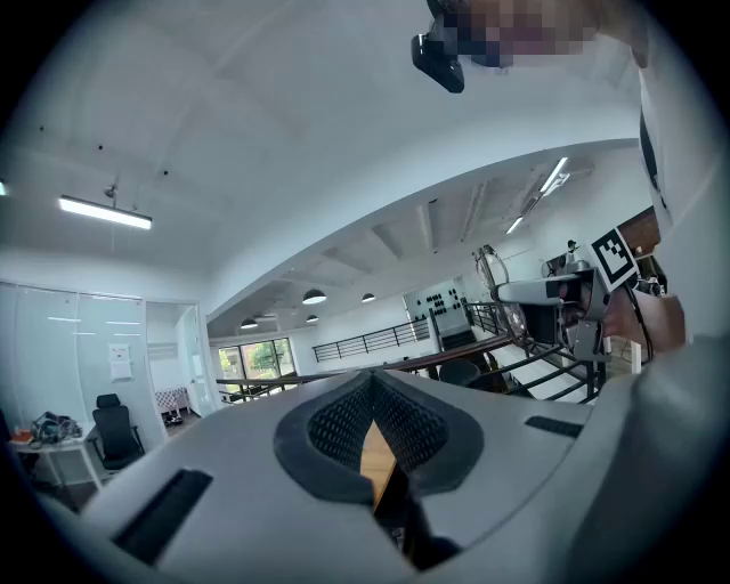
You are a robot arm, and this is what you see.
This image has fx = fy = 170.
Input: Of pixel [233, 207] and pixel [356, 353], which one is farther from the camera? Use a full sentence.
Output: From the camera's viewpoint, the farther of pixel [356, 353] and pixel [233, 207] is pixel [356, 353].
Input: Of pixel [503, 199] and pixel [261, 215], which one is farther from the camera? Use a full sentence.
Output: From the camera's viewpoint, the farther of pixel [261, 215] and pixel [503, 199] is pixel [503, 199].
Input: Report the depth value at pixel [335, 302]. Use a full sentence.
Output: From the viewpoint of this photo, pixel [335, 302] is 8.03 metres away.
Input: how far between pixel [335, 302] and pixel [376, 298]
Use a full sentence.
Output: Pixel [335, 302] and pixel [376, 298] are 1.97 metres apart.
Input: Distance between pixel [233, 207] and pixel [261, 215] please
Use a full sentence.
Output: The distance of pixel [233, 207] from pixel [261, 215] is about 0.89 metres.
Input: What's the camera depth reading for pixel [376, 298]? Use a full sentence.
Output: The range from the camera to pixel [376, 298] is 7.60 metres.
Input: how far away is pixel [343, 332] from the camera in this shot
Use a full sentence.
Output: From where the picture was taken, pixel [343, 332] is about 8.02 metres away.
